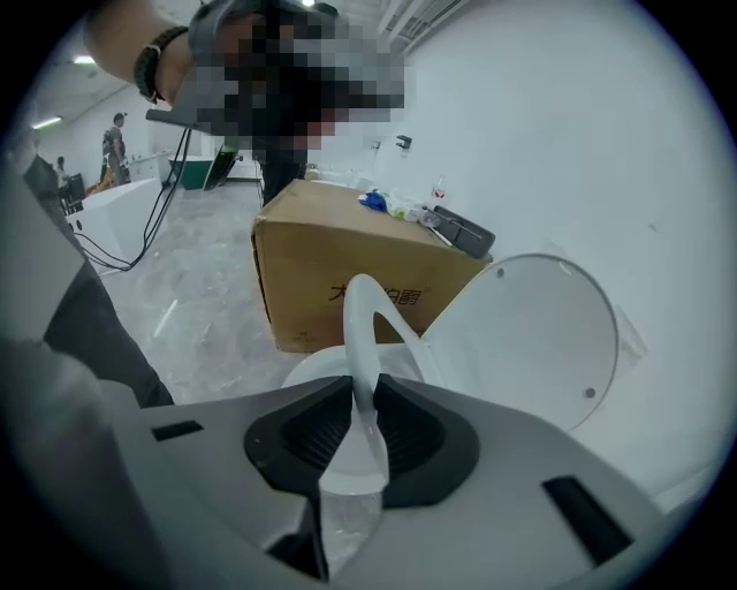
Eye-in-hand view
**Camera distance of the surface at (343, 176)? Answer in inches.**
The surface at (343, 176) sits about 99.6 inches away.

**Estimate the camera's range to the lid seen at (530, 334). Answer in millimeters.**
About 244 millimeters from the camera.

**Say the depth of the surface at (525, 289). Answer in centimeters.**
The camera is 26.2 centimeters from the surface at (525, 289).

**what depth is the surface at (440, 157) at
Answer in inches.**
The depth is 35.2 inches.

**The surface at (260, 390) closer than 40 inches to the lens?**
Yes

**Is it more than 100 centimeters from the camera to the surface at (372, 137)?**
Yes

